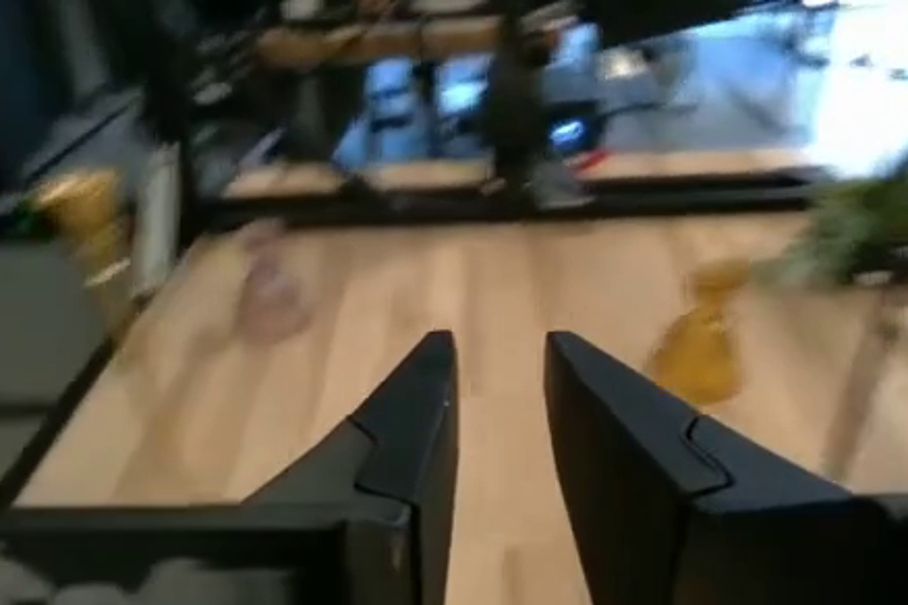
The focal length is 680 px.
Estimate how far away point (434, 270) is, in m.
0.68
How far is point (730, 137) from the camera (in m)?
3.20
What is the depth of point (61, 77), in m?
3.66
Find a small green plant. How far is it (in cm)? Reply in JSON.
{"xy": [880, 212], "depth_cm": 56.7}
